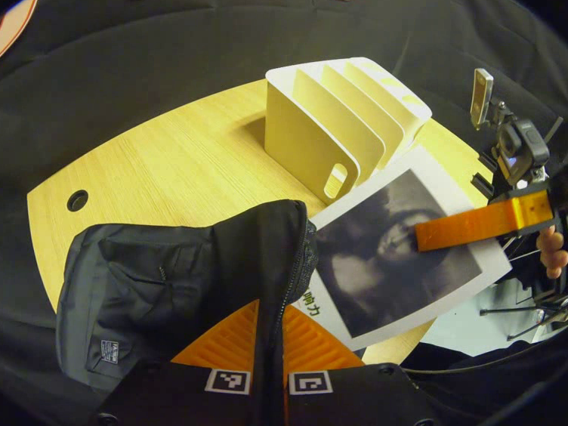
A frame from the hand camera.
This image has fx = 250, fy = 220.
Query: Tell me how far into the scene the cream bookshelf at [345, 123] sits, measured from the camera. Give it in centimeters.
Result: Close to 38.4 centimeters.
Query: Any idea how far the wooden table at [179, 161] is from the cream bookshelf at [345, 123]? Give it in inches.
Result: That's roughly 13.1 inches.
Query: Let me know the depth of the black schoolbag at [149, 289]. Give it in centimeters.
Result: The depth is 27.0 centimeters.
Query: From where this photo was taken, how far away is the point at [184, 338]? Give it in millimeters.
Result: Roughly 251 millimeters from the viewpoint.
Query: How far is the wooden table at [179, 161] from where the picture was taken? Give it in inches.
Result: I'd say 17.8 inches.
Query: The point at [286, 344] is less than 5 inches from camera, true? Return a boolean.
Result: True
